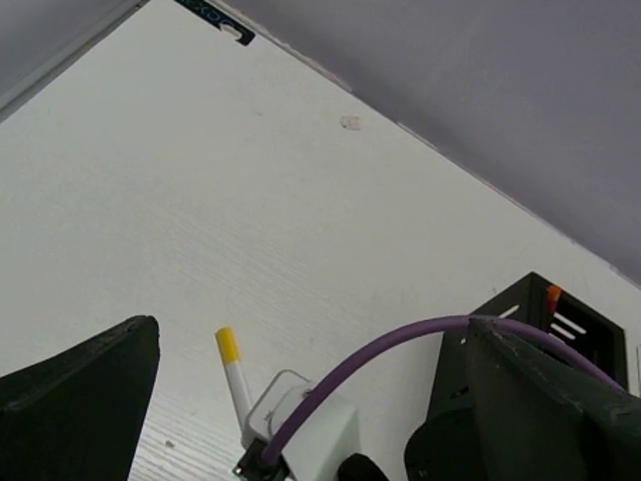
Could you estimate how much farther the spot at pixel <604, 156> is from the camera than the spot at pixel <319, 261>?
160 mm
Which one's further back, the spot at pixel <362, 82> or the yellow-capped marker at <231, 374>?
the spot at pixel <362, 82>
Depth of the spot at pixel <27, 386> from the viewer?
94 mm
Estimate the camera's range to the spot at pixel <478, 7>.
636 mm
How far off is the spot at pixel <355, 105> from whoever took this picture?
713 mm
